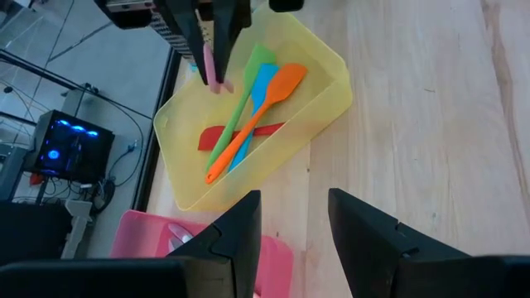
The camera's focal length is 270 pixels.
distance from fingertips to the yellow tray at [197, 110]? Roughly is fine.
346 millimeters
to reach the green spatula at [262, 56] the gripper should move how much each direction in its frame
Roughly is fine.
Left 19 millimeters; up 53 millimeters; forward 315 millimeters
